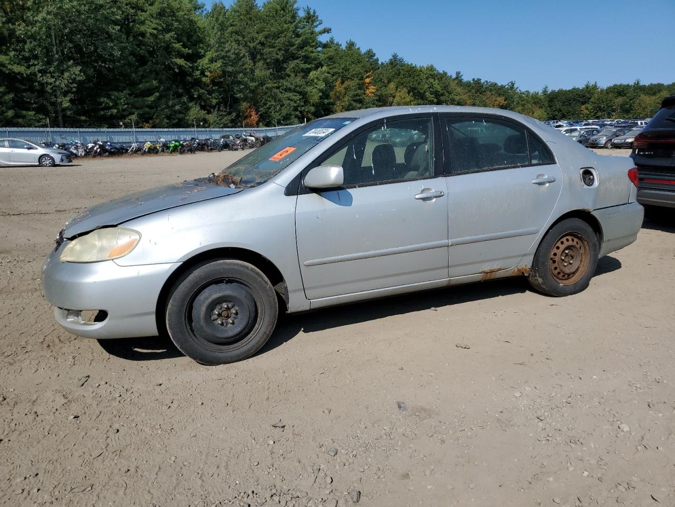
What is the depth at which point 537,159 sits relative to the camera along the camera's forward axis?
4.62 m

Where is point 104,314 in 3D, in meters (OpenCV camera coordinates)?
(-1.53, 0.40, 3.49)

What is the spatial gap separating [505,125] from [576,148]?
30.0 inches

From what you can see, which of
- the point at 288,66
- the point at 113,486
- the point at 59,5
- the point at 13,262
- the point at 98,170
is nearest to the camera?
the point at 113,486

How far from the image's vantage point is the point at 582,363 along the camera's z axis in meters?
3.66

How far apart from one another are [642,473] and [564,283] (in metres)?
2.55

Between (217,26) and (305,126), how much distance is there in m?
67.4

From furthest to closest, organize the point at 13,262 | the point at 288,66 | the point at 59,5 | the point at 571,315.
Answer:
the point at 288,66
the point at 59,5
the point at 13,262
the point at 571,315

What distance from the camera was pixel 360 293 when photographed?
13.4ft

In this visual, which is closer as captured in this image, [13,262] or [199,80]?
[13,262]

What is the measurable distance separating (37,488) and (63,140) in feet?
120

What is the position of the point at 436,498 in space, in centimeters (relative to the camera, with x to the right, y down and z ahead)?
(45, 112, 243)

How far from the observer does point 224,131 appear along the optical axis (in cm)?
4959

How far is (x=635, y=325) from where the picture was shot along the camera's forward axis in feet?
14.2

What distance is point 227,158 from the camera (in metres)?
32.4

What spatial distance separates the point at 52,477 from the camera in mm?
2594

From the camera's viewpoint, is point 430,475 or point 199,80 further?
point 199,80

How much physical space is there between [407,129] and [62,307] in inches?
112

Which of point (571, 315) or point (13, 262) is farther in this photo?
point (13, 262)

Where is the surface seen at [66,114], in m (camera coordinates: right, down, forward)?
(-22.19, -11.34, 43.59)

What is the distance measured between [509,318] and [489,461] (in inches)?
79.2

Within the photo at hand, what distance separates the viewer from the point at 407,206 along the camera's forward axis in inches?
159

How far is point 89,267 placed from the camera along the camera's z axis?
344 centimetres
